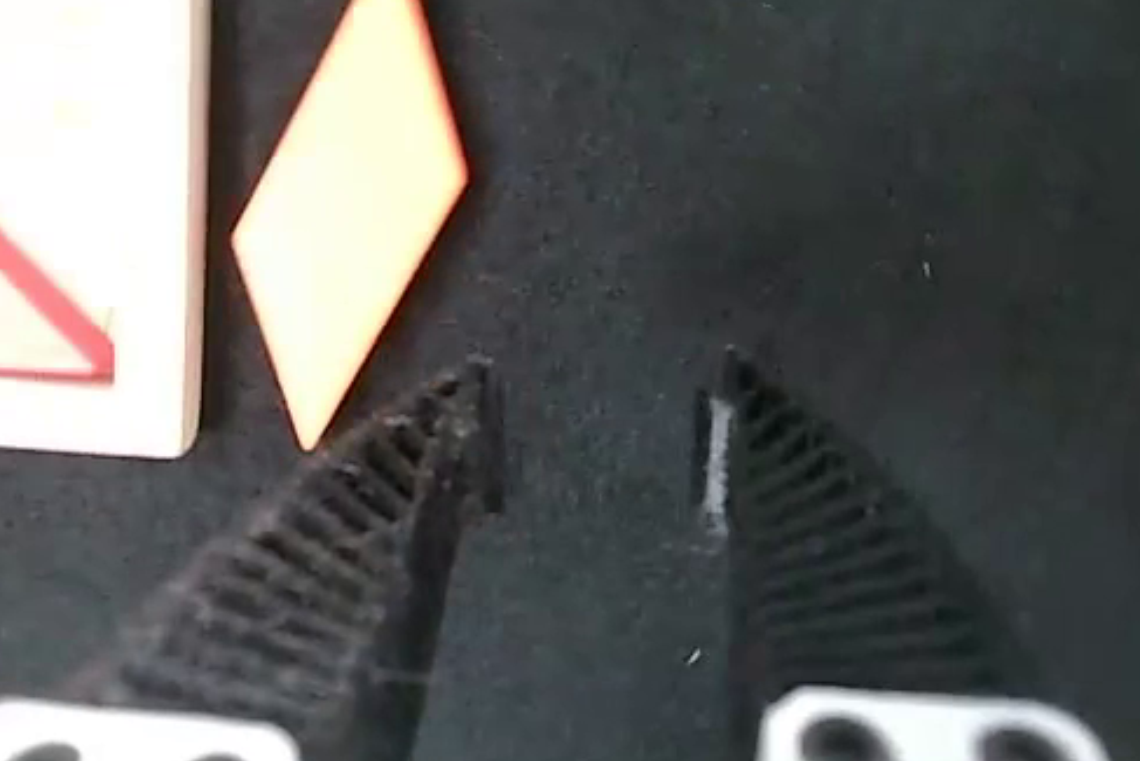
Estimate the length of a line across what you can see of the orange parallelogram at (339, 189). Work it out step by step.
Real span: about 2.7 cm
Edges: (272, 156), (436, 237)
Span in the image = sqrt((436 - 272)^2 + (237 - 156)^2) = 183 px
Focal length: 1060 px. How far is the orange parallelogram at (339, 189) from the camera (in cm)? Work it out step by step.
Distance = focal length * real span / span in the image = 1060 * 2.7 / 183 = 15.6 cm
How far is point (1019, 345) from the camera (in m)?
0.171
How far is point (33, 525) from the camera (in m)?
0.167
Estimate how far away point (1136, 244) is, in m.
0.169
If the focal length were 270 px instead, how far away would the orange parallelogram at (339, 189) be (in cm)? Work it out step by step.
Distance = focal length * real span / span in the image = 270 * 2.7 / 183 = 4.0 cm
